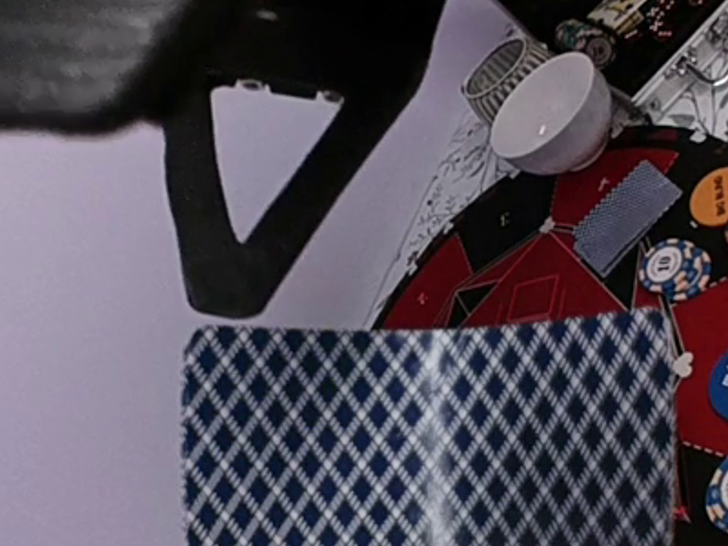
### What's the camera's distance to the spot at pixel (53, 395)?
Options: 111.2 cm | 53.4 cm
53.4 cm

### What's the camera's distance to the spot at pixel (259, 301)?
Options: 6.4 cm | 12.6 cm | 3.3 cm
12.6 cm

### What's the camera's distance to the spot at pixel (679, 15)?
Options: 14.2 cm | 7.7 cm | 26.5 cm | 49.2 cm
49.2 cm

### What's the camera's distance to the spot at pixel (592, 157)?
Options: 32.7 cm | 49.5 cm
49.5 cm

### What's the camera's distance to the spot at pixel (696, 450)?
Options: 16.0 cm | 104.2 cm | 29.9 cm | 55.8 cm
29.9 cm

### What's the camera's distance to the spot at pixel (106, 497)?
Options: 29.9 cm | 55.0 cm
55.0 cm

